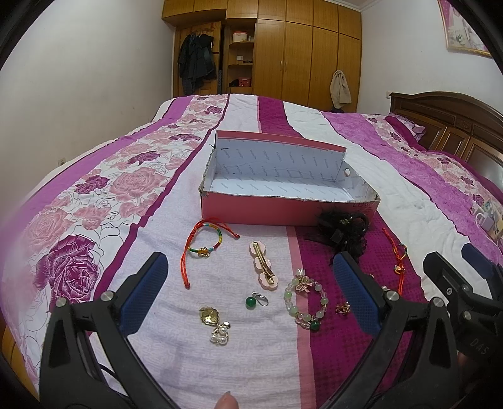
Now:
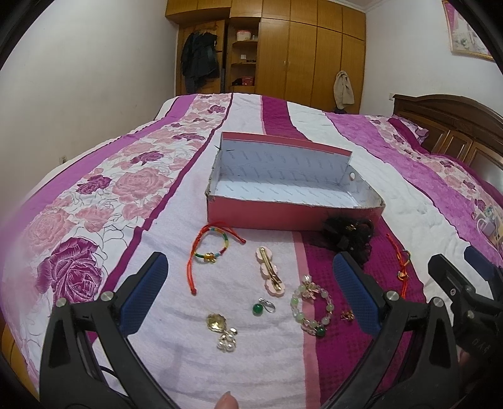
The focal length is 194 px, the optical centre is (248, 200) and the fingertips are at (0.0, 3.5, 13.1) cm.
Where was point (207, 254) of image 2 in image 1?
[201, 249]
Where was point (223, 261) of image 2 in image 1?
[217, 256]
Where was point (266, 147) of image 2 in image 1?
[261, 145]
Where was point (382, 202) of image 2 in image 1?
[376, 196]
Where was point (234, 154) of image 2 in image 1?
[229, 152]
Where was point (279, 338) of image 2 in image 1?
[273, 332]
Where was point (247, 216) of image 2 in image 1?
[241, 211]
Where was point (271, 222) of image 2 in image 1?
[265, 217]
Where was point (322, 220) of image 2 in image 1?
[316, 214]
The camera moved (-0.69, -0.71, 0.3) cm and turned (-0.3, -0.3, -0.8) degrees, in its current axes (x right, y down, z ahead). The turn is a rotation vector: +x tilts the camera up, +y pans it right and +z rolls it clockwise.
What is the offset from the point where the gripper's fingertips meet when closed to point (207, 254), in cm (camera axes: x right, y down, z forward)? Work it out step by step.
In image 1: (201, 249)
Lens distortion: small
With the camera's turn undone = (201, 249) rotated by (0.3, 0.3, 0.8) degrees = (201, 247)
Shift in y = 247 - 254 = -7 px, too small to triangulate
Depth by eye: about 20.7 cm
Right of the camera: about -4.6 cm
Down from the camera: about 6.1 cm
From the fingertips = (right, down, depth) - fingertips = (-4.6, 6.1, 20.7) - (0.0, 3.5, 13.1) = (-4.6, 2.6, 7.6) cm
Between the fingers? no
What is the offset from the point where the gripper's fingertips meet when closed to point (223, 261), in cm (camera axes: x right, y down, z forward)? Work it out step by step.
In image 1: (217, 256)
Lens distortion: small
With the camera's turn undone = (217, 256) rotated by (0.3, 0.3, 0.8) degrees = (217, 254)
Shift in y = 254 - 261 = -7 px, too small to triangulate
Depth by eye: about 20.5 cm
Right of the camera: about -2.7 cm
Down from the camera: about 6.8 cm
From the fingertips = (right, down, depth) - fingertips = (-2.7, 6.8, 20.5) - (0.0, 3.5, 13.1) = (-2.7, 3.3, 7.4) cm
Between the fingers? no
